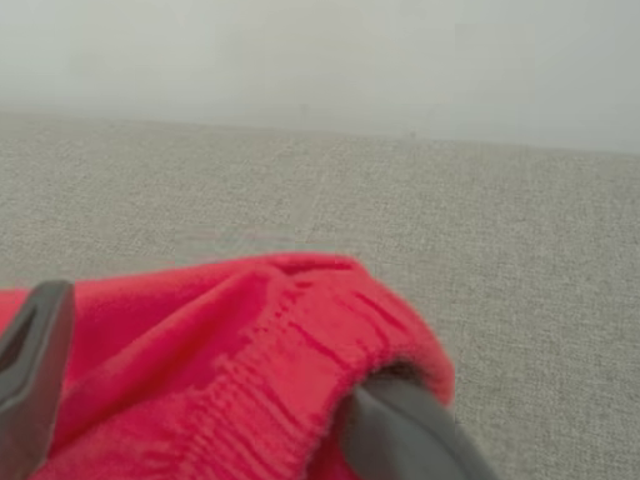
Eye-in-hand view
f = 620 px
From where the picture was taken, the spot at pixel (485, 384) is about 21 centimeters away.
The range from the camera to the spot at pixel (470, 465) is 7 centimeters.
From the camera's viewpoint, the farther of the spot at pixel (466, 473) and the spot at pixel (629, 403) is the spot at pixel (629, 403).
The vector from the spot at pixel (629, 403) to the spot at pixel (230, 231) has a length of 16 centimeters.
